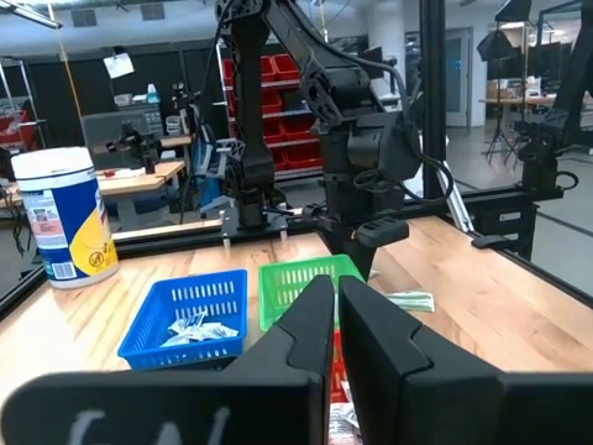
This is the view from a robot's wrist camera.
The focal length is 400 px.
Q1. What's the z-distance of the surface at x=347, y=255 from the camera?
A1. ~50.6 cm.

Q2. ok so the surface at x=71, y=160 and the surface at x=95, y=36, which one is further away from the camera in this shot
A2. The surface at x=95, y=36.

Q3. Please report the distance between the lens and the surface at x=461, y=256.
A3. ~58.9 cm.

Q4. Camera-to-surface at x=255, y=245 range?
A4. ~71.8 cm.

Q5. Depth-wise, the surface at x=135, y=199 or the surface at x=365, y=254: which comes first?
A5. The surface at x=365, y=254.

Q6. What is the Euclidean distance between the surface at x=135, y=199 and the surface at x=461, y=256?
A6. ~174.6 cm.

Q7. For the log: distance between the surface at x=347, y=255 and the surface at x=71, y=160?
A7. ~41.7 cm.

